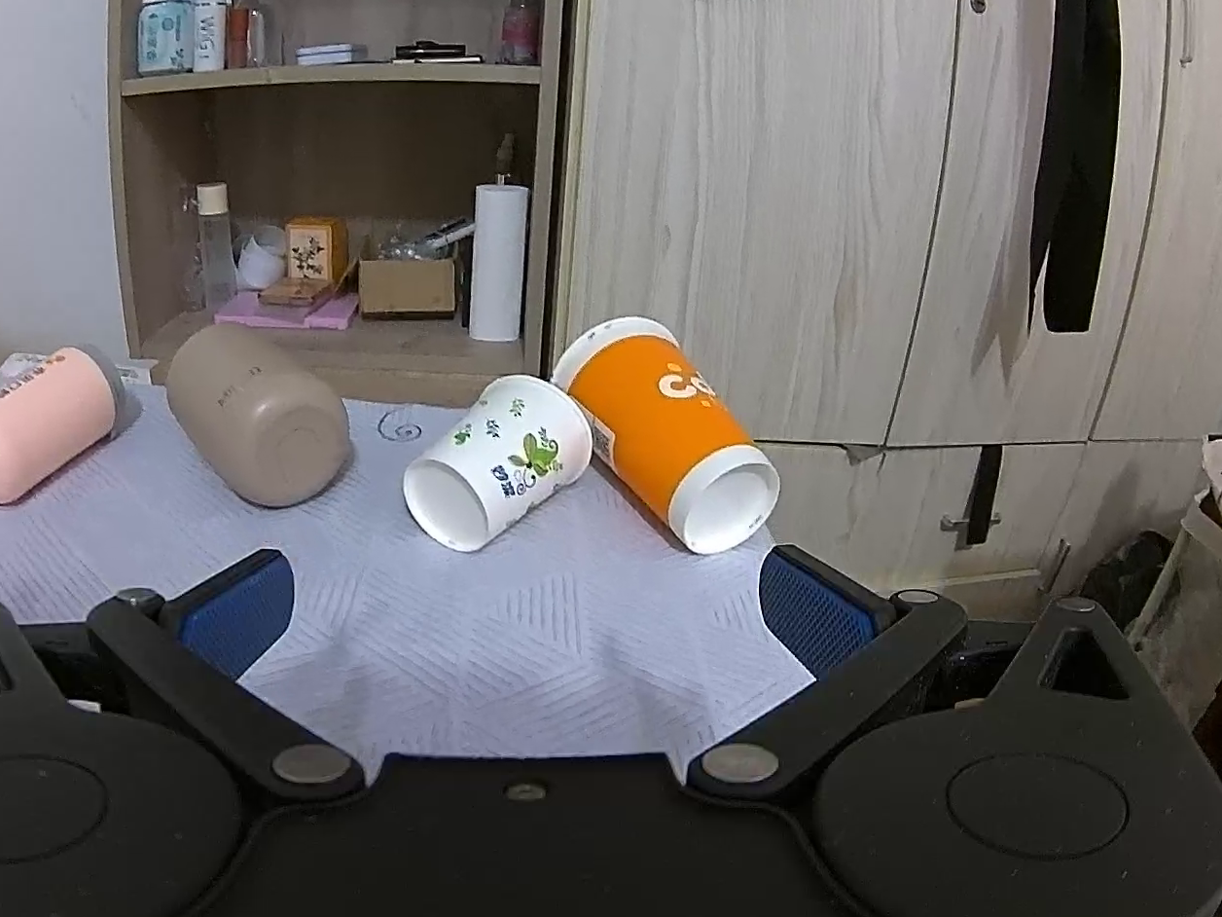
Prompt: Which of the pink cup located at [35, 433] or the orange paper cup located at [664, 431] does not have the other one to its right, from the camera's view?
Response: The orange paper cup.

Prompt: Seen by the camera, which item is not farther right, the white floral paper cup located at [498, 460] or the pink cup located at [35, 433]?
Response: The pink cup.

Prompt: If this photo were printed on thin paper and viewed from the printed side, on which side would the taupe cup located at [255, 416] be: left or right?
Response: Left.

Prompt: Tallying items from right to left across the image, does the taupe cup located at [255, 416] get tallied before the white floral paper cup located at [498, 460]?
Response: No.

